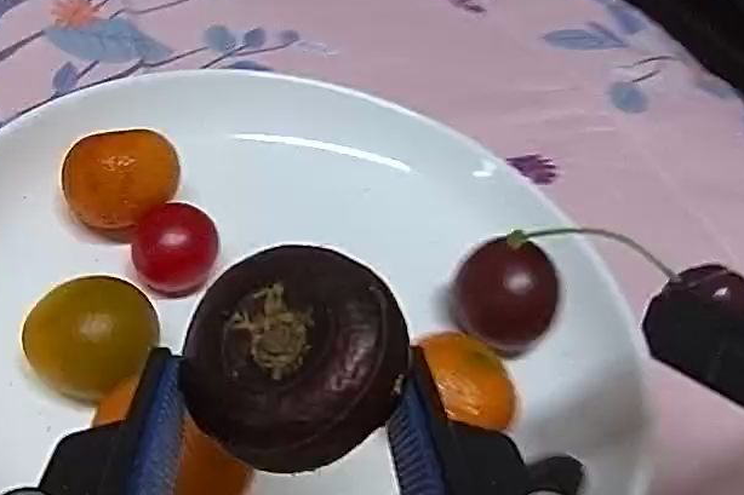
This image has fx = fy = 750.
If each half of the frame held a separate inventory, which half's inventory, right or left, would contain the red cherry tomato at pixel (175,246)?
left
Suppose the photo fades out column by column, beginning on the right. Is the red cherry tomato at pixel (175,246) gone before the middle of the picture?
no
